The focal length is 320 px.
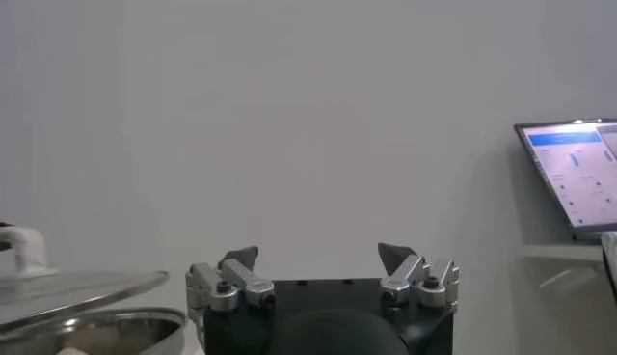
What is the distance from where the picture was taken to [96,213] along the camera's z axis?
0.59 m

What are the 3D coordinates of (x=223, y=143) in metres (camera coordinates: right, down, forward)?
(-0.175, -0.080, 0.636)

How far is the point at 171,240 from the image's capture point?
60.2 centimetres

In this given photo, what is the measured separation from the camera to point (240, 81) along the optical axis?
65.6 centimetres

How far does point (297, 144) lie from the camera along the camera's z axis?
657 millimetres

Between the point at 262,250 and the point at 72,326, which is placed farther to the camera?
the point at 262,250

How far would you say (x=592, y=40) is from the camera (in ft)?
2.61

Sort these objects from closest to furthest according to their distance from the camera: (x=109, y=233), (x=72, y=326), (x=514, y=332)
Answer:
(x=72, y=326) < (x=109, y=233) < (x=514, y=332)

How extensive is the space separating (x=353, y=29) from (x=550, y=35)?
50.9cm

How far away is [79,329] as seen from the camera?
372mm

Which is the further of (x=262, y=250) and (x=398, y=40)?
(x=398, y=40)

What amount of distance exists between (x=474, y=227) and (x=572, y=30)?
575 millimetres

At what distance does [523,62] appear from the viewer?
0.76 m

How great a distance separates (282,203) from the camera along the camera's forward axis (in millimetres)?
638

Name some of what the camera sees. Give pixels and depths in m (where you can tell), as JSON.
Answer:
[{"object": "laptop", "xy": [568, 173], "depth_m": 0.658}, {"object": "cover", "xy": [88, 288]}]

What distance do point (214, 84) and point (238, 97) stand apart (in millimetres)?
56

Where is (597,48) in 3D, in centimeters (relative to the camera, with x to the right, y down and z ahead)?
(72.3, -33.9, 79.5)

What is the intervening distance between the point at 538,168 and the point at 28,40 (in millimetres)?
1051
